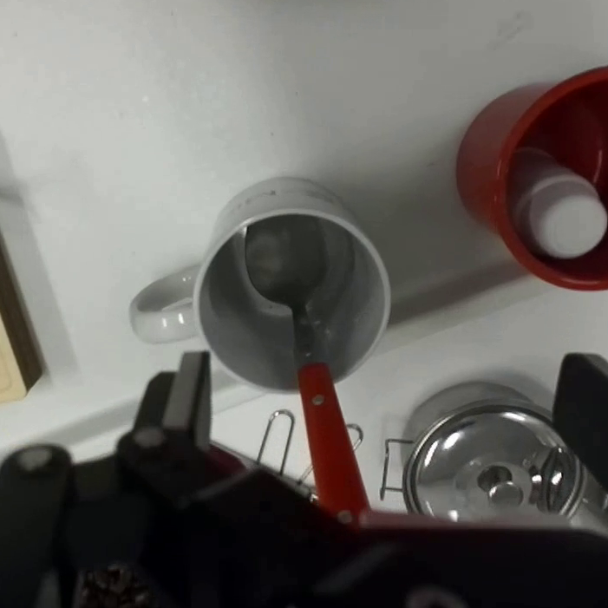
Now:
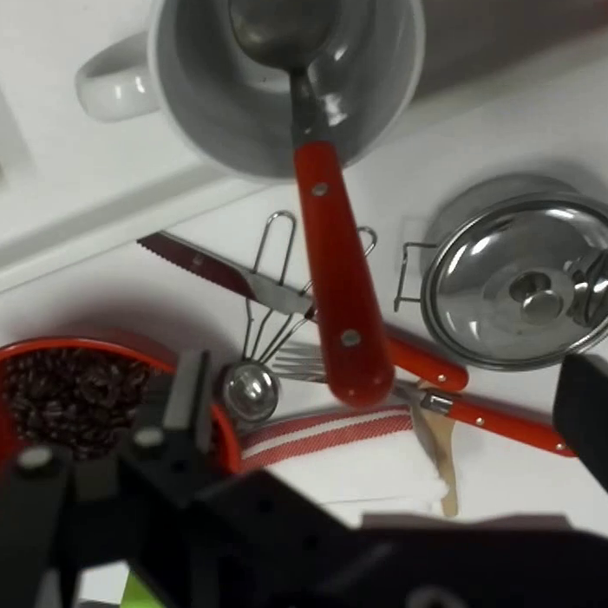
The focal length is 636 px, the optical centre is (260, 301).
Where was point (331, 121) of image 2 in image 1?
[324, 345]
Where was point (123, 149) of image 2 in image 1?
[153, 358]
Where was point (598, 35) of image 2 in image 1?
[523, 281]
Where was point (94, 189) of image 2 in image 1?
[125, 390]
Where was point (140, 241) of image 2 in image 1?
hidden
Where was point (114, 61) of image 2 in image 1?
[158, 296]
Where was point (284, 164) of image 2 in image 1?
[288, 378]
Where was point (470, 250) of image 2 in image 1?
[441, 445]
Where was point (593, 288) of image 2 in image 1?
[551, 480]
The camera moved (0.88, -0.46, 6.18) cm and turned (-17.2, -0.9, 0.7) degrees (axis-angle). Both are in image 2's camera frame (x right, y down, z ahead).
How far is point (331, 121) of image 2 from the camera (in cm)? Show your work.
Same point in image 1: (324, 345)
Lens distortion: small
Without the rotation = (324, 345) rotated by (17.2, 0.9, -0.7) degrees = (335, 150)
Shift in y = 150 - 121 = 29 px
Pixels from centre = 150 - 301 = -151 px
Depth = (focal length × move down - pixels from centre × move ahead) / shift = (636 × (-0.46) - (-151) × 6.18) / 29 = (-292.56 - (-933.18)) / 29 = 640.62 / 29 = 22.1 cm
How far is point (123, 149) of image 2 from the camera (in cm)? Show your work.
Same point in image 1: (153, 358)
Lens distortion: small
Without the rotation = (153, 358) rotated by (17.2, 0.9, -0.7) degrees = (161, 166)
Shift in x = 161 - 123 = 38 px
Pixels from centre = 161 - 260 = -99 px
Depth = (focal length × move right - pixels from centre × move ahead) / shift = (636 × 0.88 - (-99) × 6.18) / 38 = (559.68 - (-611.82)) / 38 = 1171.5 / 38 = 30.8 cm
